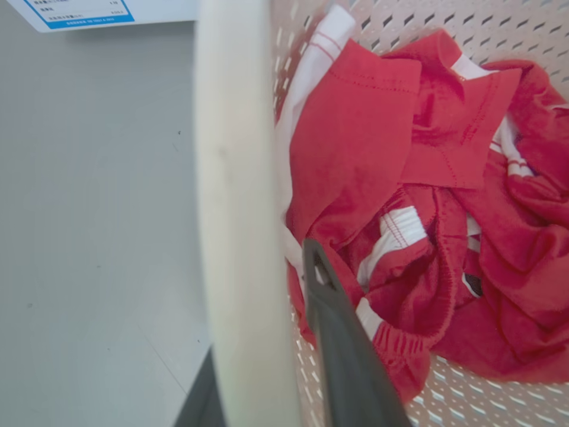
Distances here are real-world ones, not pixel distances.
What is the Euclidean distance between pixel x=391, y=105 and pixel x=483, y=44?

8.2 centimeters.

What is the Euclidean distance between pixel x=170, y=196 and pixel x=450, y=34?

18.3 centimeters.

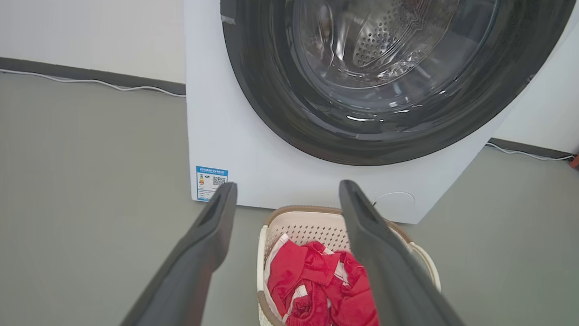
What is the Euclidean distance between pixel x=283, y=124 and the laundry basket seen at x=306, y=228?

22.1 centimeters.

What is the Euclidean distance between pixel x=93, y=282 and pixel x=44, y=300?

6.6 centimeters.

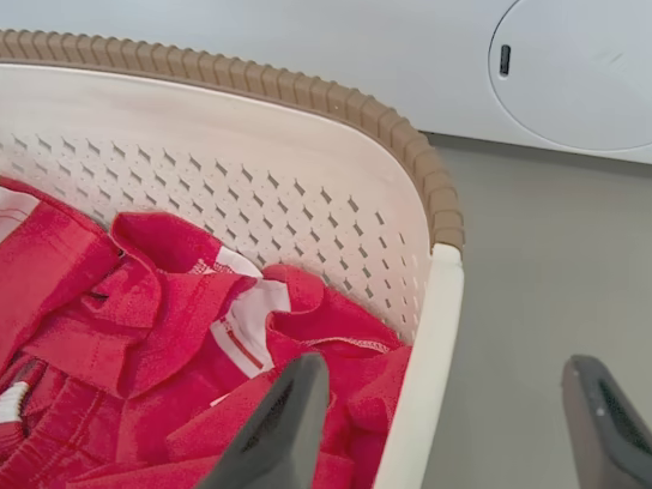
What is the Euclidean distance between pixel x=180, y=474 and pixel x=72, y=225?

13.7 centimeters.

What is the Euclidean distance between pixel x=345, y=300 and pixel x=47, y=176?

14.5 centimeters.

